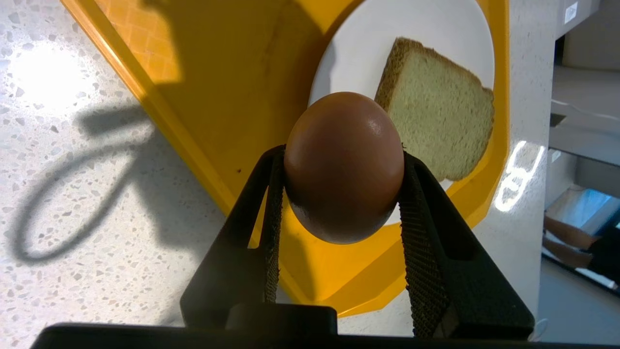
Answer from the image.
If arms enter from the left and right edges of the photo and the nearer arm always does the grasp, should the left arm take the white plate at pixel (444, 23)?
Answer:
no
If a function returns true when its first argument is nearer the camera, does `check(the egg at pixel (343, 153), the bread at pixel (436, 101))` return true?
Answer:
yes
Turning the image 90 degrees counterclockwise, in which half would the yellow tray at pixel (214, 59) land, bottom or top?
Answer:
bottom
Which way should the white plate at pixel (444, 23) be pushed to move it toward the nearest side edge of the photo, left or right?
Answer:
right
